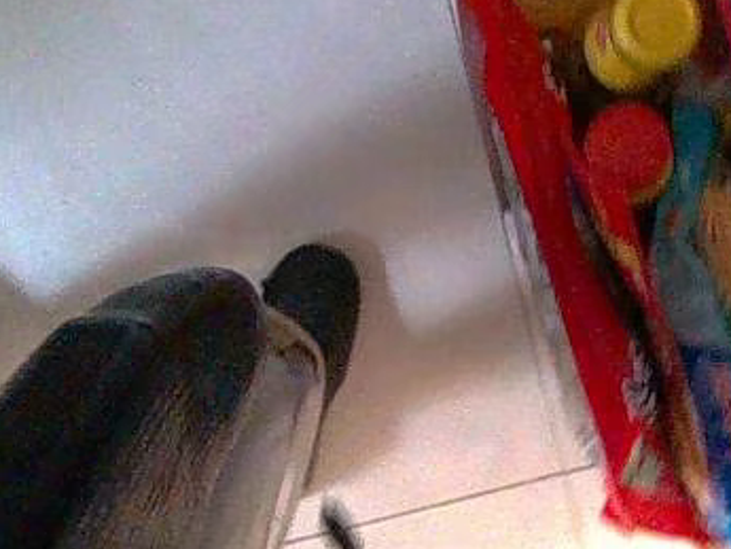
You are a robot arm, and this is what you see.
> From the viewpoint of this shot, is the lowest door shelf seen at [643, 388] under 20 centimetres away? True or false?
False
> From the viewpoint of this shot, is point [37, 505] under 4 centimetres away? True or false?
False
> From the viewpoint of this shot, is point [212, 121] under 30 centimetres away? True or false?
False
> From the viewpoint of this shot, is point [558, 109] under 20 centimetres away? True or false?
False
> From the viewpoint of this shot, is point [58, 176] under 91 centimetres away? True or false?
True
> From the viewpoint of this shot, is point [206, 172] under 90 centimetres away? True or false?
True
